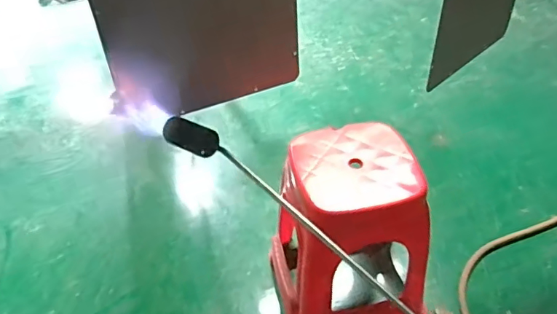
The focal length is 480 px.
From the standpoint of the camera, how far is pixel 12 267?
1.470 m

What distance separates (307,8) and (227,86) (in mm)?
1743

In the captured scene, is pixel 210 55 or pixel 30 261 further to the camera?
pixel 30 261

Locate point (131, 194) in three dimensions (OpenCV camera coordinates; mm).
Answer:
(-483, 123, 1623)

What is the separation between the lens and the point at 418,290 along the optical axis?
1201mm

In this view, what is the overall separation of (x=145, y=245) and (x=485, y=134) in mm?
1263

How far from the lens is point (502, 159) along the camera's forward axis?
1.623 meters

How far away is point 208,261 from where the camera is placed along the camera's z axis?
1.405 metres

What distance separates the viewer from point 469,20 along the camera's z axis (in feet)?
3.212

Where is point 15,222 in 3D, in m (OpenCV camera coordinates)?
(-0.839, 0.211, 1.594)

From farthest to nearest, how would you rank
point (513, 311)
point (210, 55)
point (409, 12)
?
point (409, 12) > point (513, 311) > point (210, 55)

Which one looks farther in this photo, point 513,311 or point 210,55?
point 513,311

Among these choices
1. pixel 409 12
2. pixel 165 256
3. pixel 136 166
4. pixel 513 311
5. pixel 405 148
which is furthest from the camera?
pixel 409 12

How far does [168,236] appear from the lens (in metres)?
1.458

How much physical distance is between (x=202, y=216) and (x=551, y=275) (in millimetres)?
1036

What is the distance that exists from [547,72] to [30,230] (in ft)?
6.995

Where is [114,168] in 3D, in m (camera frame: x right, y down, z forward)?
(-0.580, 0.042, 1.753)

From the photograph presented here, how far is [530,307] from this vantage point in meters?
1.199

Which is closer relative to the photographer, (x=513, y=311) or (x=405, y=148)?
(x=405, y=148)

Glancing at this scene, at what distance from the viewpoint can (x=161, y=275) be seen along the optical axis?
134.3 centimetres

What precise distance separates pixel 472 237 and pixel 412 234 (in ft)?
1.582

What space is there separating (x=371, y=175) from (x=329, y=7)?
176.8cm

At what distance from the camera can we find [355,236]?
1030 millimetres
